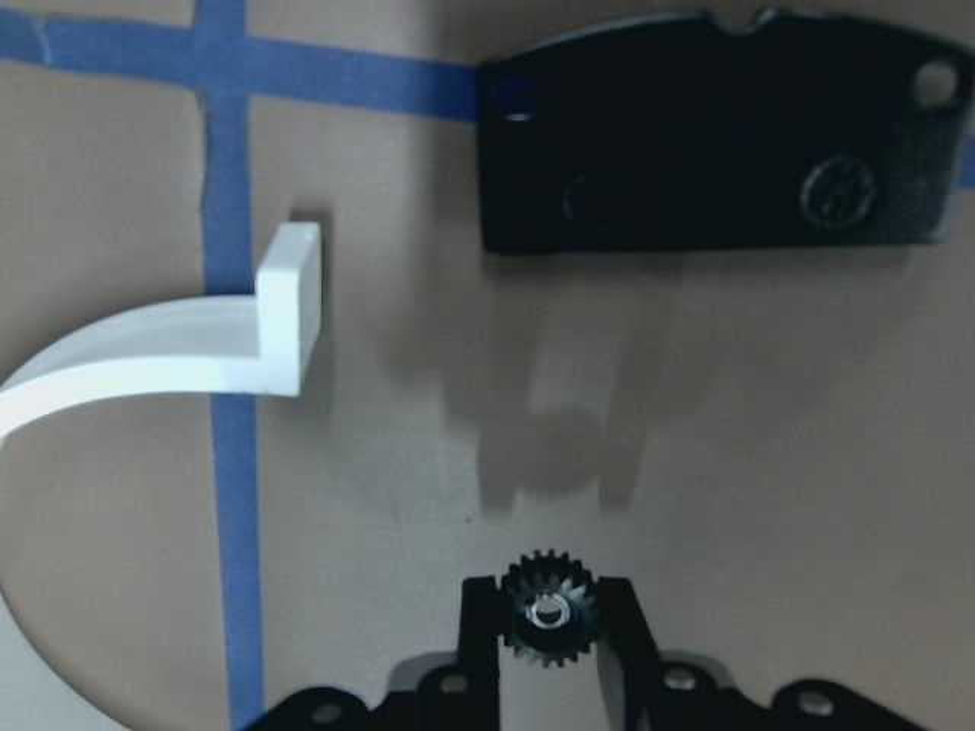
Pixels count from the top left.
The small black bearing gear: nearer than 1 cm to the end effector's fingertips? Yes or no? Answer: no
